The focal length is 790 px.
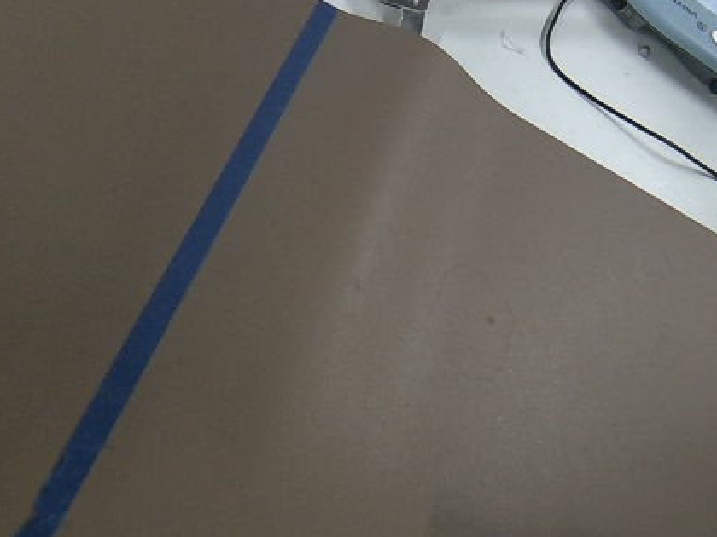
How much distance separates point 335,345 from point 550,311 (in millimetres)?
105

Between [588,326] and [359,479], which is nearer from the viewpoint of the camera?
[359,479]

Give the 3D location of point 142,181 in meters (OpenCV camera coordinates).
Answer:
(-0.080, -0.032, 0.308)

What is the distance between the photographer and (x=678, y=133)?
1.986 feet

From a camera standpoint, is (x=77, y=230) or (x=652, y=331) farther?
(x=652, y=331)

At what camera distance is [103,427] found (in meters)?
0.26

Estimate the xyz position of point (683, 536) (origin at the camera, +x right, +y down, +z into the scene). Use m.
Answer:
(0.139, 0.114, 0.323)

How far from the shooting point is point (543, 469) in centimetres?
31.4

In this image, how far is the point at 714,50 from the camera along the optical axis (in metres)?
0.61

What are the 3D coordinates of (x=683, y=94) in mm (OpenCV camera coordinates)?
(261, -141, 627)

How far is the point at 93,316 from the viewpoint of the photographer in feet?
0.92

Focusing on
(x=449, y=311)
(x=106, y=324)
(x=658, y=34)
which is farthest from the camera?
(x=658, y=34)

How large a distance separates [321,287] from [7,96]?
0.435 feet

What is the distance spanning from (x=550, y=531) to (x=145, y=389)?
162mm

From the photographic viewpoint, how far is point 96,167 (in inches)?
11.98

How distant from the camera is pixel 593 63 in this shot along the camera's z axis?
0.60 meters

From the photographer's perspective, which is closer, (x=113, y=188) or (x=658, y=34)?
(x=113, y=188)

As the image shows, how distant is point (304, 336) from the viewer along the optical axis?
0.994ft

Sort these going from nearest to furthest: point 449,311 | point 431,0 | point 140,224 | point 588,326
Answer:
point 140,224, point 449,311, point 588,326, point 431,0

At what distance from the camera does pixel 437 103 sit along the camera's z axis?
0.38 meters

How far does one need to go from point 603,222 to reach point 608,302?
4.5 cm

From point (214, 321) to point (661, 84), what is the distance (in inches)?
18.59

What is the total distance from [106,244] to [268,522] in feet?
0.37
